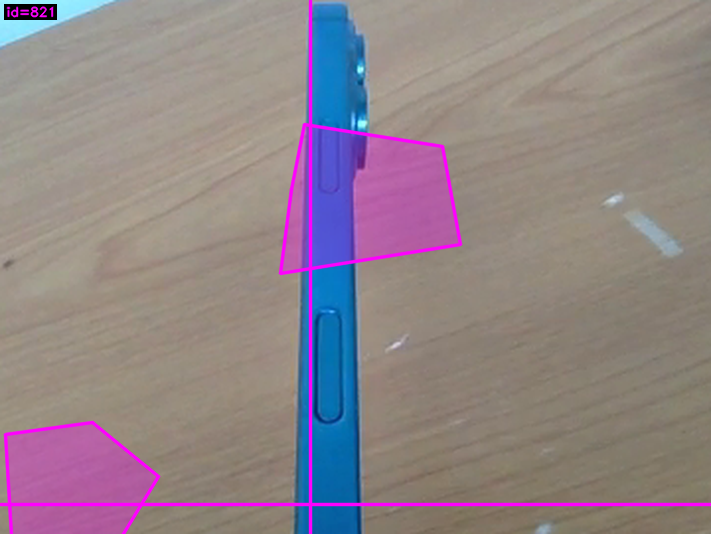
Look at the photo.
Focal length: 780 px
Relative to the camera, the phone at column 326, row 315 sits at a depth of 9.9 centimetres.
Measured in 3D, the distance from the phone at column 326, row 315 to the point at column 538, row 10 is 28.9 centimetres.
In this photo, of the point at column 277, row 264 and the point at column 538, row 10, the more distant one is the point at column 538, row 10.
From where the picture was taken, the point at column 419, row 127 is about 32.1 centimetres away.
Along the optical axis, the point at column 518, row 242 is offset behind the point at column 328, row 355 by 17.8 centimetres.
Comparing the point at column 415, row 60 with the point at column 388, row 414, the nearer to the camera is the point at column 388, row 414.
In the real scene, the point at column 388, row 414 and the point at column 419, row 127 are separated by 13.0 centimetres, point to point.
